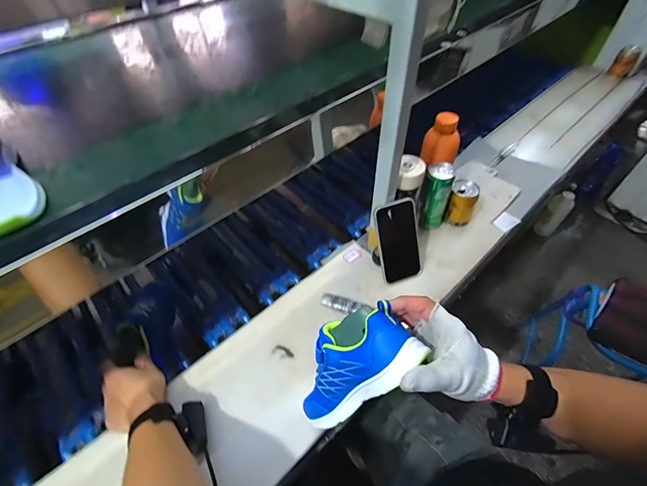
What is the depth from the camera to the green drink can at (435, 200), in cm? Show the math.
Edge pixels: (444, 162), (425, 229)
True size across the line of sight ≈ 14.9 cm
Size in pixels = √((444 - 425)² + (229 - 162)²) = 70 px
Focal length ≈ 330 px
Distance = focal length × true size / size in pixels = 330 × 14.9 / 70 = 70.2 cm
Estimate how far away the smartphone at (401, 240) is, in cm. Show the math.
Edge pixels: (393, 201), (402, 280)
True size across the line of sight ≈ 15.3 cm
Size in pixels = √((402 - 393)² + (280 - 201)²) = 80 px
Distance = focal length × true size / size in pixels = 330 × 15.3 / 80 = 63.1 cm
